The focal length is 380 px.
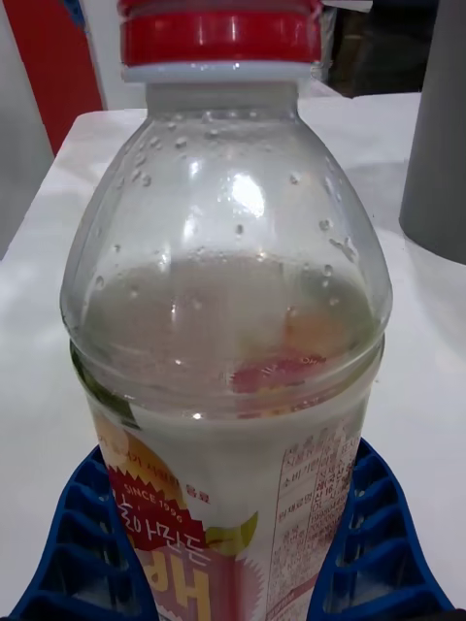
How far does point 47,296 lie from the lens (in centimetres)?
33.6

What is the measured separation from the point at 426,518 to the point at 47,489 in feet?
0.679

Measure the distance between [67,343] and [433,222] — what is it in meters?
0.350

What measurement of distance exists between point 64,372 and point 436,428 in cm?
25.3

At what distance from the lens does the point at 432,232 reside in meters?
0.373

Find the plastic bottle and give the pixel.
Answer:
(227,320)

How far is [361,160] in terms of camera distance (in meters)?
0.554

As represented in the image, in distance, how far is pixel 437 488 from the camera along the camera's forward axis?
21.0 cm

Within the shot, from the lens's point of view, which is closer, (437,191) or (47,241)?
(437,191)

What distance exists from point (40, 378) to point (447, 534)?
26.5 centimetres

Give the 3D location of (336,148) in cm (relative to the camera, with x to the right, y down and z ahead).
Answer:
(16.8, -25.7, 59.3)

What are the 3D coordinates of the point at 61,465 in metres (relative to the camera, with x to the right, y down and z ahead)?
(-0.098, 0.089, 0.222)

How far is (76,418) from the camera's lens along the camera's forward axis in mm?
246

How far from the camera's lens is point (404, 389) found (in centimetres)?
26.0

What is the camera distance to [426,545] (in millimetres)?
190

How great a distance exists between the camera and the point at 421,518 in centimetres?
19.9

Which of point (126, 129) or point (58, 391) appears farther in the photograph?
point (126, 129)
